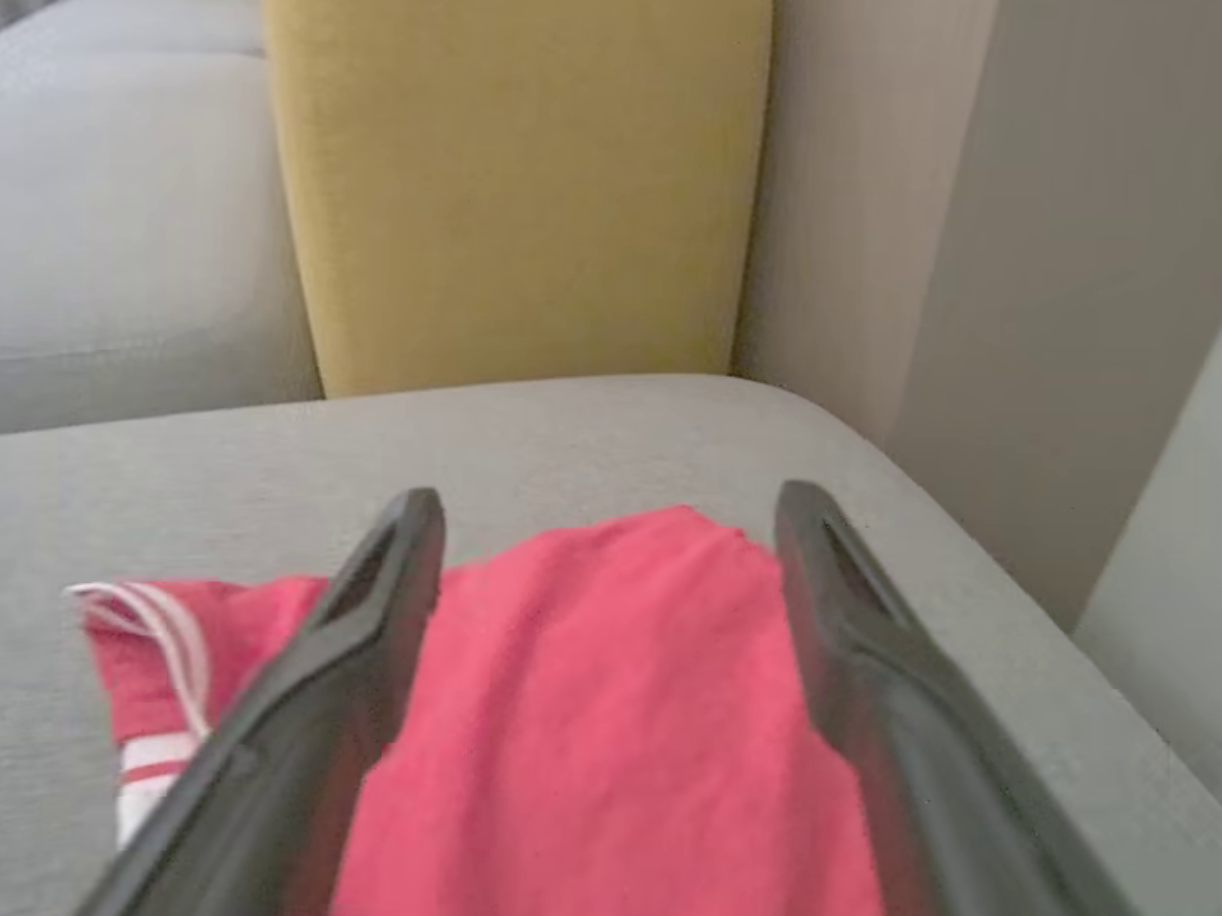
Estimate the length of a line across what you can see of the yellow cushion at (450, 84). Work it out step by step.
Real size ≈ 30.1 cm
Edge pixels: (274, 84), (765, 84)
Size in pixels = 765 - 274 = 491 px
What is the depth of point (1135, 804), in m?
0.259
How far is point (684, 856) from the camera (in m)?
0.195
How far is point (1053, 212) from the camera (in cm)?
45.4
